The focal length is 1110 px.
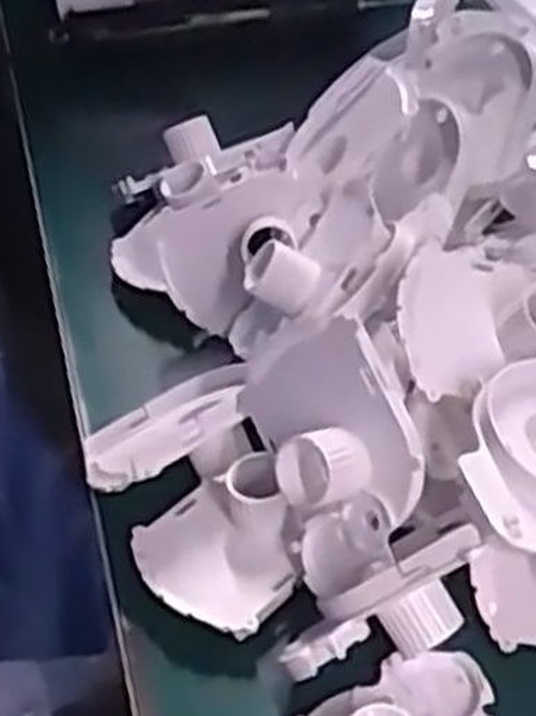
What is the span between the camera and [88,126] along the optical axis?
76.8 cm

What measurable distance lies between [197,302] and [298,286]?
7.7cm

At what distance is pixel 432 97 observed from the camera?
0.533 m

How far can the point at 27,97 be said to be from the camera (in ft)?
2.450

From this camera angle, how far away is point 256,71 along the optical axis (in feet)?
2.456

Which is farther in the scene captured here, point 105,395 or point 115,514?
point 105,395

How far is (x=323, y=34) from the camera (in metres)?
0.744

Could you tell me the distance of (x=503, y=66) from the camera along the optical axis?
55.6 cm

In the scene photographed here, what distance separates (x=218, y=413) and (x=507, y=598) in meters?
0.136

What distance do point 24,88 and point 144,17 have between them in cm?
9.9

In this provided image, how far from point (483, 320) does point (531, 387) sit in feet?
0.130

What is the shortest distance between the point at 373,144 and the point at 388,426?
0.563ft

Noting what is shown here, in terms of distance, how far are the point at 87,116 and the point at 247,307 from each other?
0.286 m

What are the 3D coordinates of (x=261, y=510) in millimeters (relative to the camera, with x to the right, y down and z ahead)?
(-2, 63, 463)

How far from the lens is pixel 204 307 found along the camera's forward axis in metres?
0.553

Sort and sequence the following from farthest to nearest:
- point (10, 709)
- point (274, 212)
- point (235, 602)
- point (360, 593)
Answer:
point (10, 709) → point (274, 212) → point (235, 602) → point (360, 593)

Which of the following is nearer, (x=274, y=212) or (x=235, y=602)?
(x=235, y=602)

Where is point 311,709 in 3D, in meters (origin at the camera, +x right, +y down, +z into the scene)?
(0.016, 0.129, 0.412)

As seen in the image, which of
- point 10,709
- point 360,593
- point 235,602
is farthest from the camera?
point 10,709

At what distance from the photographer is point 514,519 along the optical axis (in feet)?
1.233

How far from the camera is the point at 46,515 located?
0.692 metres

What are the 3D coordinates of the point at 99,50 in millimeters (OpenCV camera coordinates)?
(-111, -203, 725)
